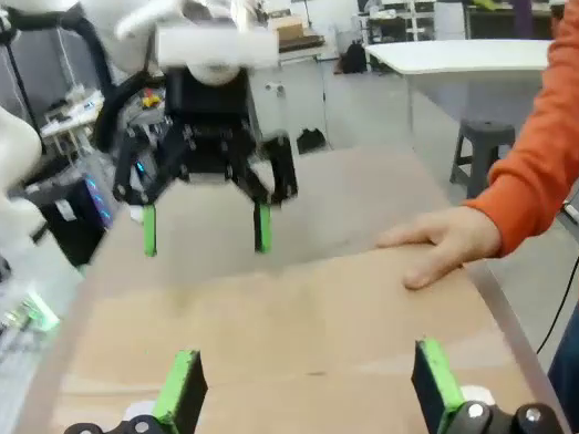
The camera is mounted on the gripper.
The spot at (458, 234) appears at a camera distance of 0.320 m.
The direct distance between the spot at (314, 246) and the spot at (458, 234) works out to 0.259 m.
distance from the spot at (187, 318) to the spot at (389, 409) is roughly 0.188 m
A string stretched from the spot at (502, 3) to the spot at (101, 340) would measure 6.003 m.
